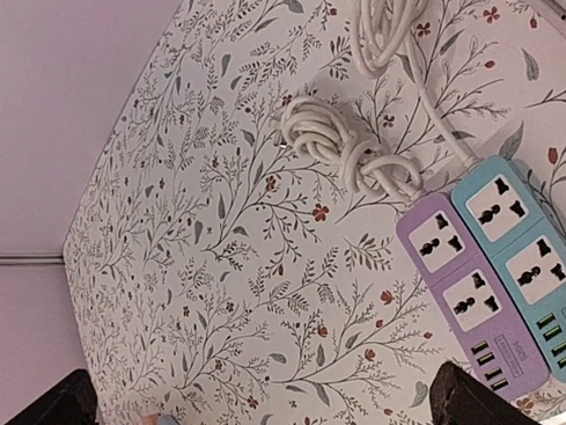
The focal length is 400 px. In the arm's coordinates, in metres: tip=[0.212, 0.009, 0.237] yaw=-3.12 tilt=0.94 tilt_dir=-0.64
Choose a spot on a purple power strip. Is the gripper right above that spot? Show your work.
Purple power strip: at (461, 279)
Where the gripper would land: (485, 282)
Offset right in the picture ≈ -0.018 m
Offset up in the picture ≈ 0.001 m
Picture right, in the arm's axes = (cos(yaw), sin(yaw)) = (cos(-3.12), sin(-3.12)) = (-1.000, -0.022)
Picture up, in the arm's axes = (-sin(yaw), cos(yaw)) = (0.022, -1.000)
Move = offset right × picture right + offset up × picture up = -0.018 × (-1.000, -0.022) + 0.001 × (0.022, -1.000) = (0.018, -0.001) m
New position = tip + move = (0.212, 0.009) + (0.018, -0.001) = (0.230, 0.008) m
Distance to move = √(0.018² + (-0.001)²) = 0.018 m
Lined up (within 0.02 m)? 0.018 < 0.02, so yes
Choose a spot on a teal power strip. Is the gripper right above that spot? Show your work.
Teal power strip: at (536, 265)
Where the gripper would land: (485, 282)
Offset right in the picture ≈ 0.036 m
Offset up in the picture ≈ 0.011 m
Picture right, in the arm's axes = (cos(yaw), sin(yaw)) = (cos(-3.12), sin(-3.12)) = (-1.000, -0.022)
Picture up, in the arm's axes = (-sin(yaw), cos(yaw)) = (0.022, -1.000)
Move = offset right × picture right + offset up × picture up = 0.036 × (-1.000, -0.022) + 0.011 × (0.022, -1.000) = (-0.036, -0.012) m
New position = tip + move = (0.212, 0.009) + (-0.036, -0.012) = (0.176, -0.003) m
Distance to move = √((-0.036)² + (-0.012)²) = 0.038 m
Lined up (within 0.02 m)? 0.038 ≥ 0.02, so no
